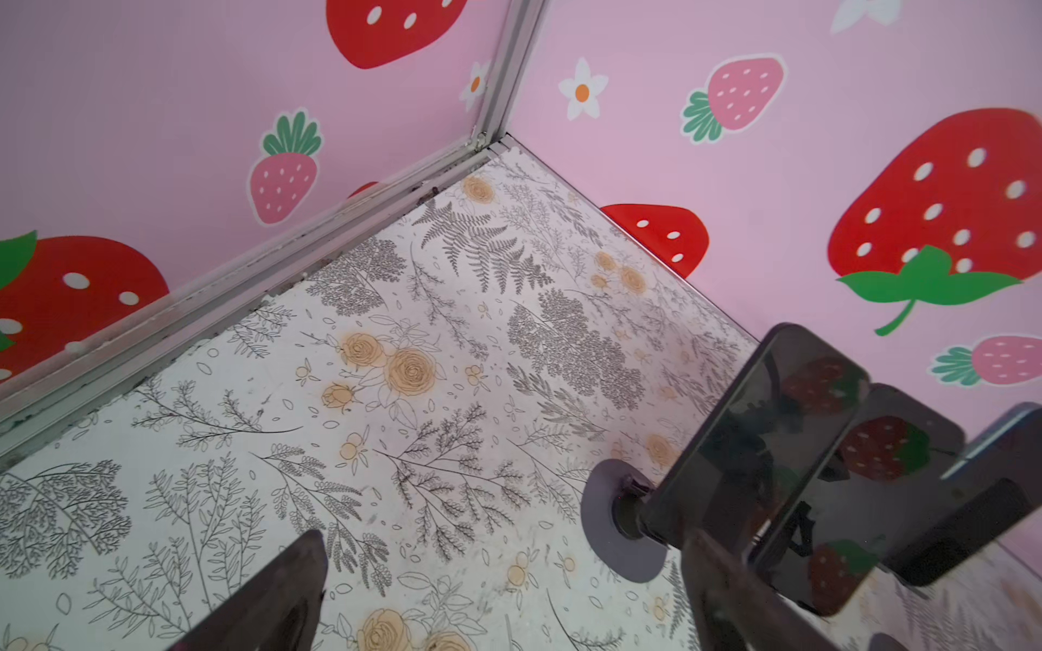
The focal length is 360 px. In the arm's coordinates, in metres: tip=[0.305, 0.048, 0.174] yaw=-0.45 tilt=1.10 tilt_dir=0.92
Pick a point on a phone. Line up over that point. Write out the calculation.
Phone: at (765, 439)
Where the gripper would land: (403, 585)
Error right in the image ≈ 0.188 m
Error up in the image ≈ 0.064 m
Image right, in the arm's axes = (cos(yaw), sin(yaw)) = (cos(-0.45), sin(-0.45)) = (0.900, -0.435)
Image up, in the arm's axes = (-sin(yaw), cos(yaw)) = (0.435, 0.900)
Move = error right × image right + error up × image up = 0.188 × (0.900, -0.435) + 0.064 × (0.435, 0.900) = (0.197, -0.024) m
New position = tip + move = (0.305, 0.048) + (0.197, -0.024) = (0.502, 0.024) m
Distance to move = √(0.197² + (-0.024)²) = 0.198 m
Lined up before moving (within 0.02 m)? 0.198 ≥ 0.02, so no
